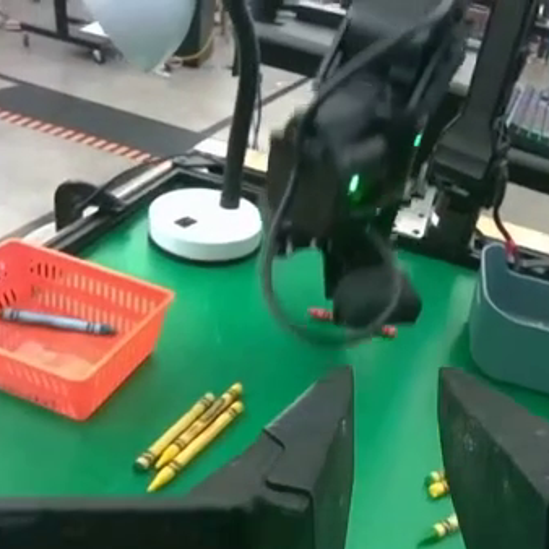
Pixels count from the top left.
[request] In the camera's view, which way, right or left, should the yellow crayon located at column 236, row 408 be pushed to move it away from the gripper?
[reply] Left
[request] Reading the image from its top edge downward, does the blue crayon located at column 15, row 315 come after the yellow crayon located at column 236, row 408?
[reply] No
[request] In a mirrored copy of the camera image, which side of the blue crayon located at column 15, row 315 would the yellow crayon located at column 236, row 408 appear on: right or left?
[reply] Left
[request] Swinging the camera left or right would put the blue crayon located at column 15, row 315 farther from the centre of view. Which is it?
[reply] Right
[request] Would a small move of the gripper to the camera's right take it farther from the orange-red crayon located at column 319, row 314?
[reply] Yes
